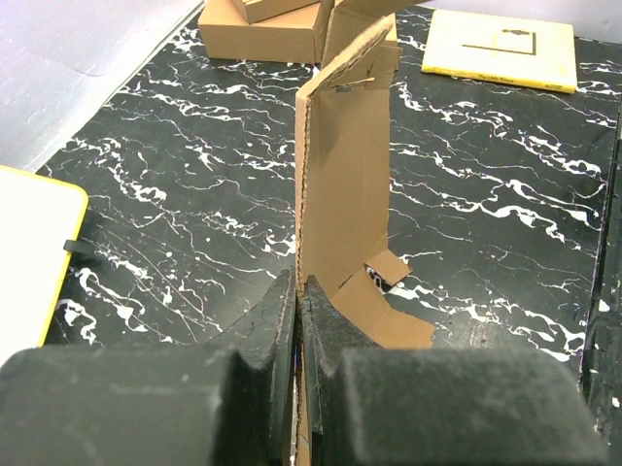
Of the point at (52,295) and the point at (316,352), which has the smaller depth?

point at (316,352)

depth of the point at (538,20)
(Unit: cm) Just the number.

63

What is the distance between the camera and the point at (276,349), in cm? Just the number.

8

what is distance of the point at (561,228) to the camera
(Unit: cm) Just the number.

44

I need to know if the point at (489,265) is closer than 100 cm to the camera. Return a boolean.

True

